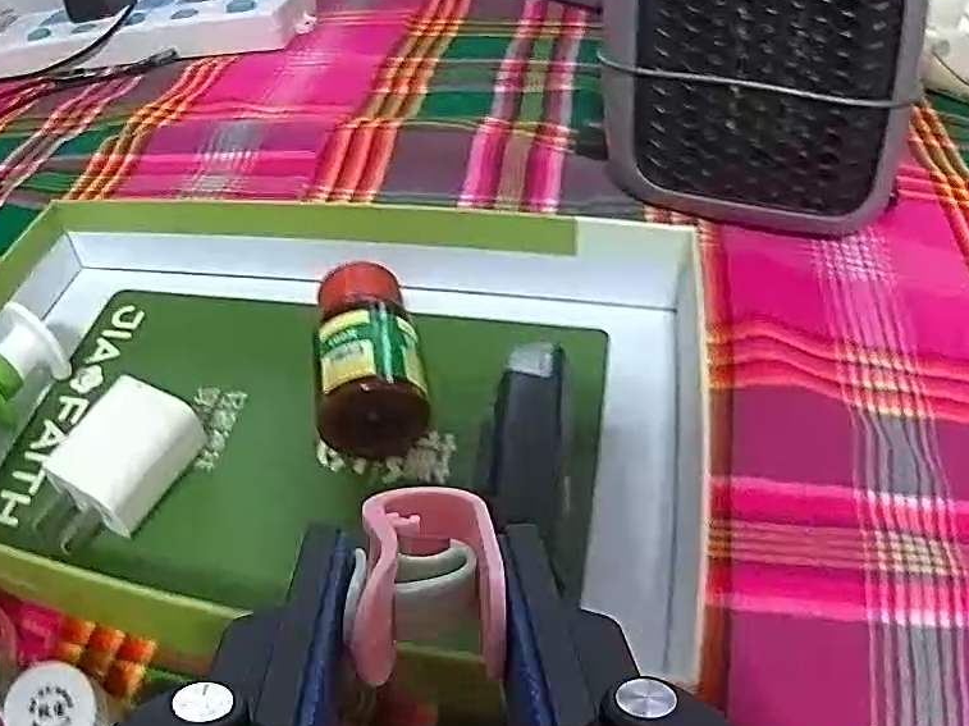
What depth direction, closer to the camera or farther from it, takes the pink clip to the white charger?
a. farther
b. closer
a.
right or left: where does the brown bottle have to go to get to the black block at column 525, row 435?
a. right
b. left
a.
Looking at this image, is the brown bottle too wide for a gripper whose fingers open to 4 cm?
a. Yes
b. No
b.
